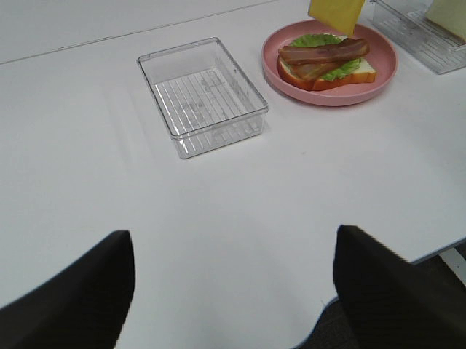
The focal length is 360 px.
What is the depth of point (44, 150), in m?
0.493
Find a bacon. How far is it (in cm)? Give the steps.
Position in the image: (352, 49)
Opposite edges: (281, 57), (368, 46)
Span in pixels = sqrt((368 - 281)^2 + (57 - 46)^2) = 88 px
Physical span ≈ 13.3 cm
Depth = focal length * physical span / span in pixels = 360 * 13.3 / 88 = 54.4 cm
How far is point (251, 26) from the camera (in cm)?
68.7
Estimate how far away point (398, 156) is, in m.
0.467
